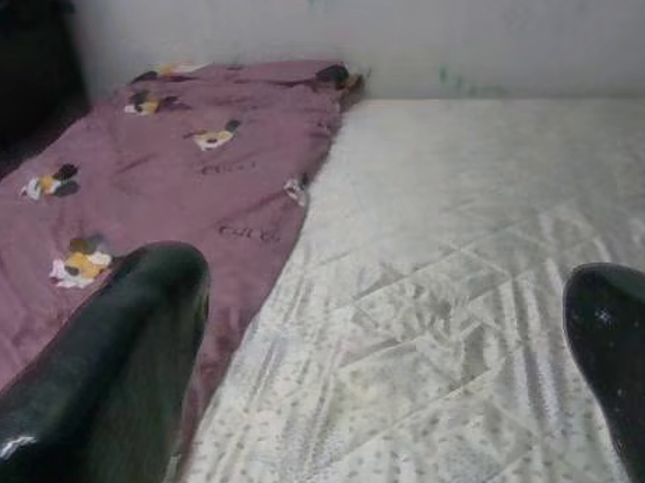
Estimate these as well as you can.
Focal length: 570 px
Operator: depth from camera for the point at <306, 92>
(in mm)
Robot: Around 1316 millimetres.
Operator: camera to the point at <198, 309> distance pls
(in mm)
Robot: Around 99 millimetres.
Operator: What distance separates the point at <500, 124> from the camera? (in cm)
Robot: Around 120.2 centimetres.
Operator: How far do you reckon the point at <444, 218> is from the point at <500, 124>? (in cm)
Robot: Around 43.7 centimetres.
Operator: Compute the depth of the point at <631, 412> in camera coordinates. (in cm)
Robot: Around 8.0 centimetres.
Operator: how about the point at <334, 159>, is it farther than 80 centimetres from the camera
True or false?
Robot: True.
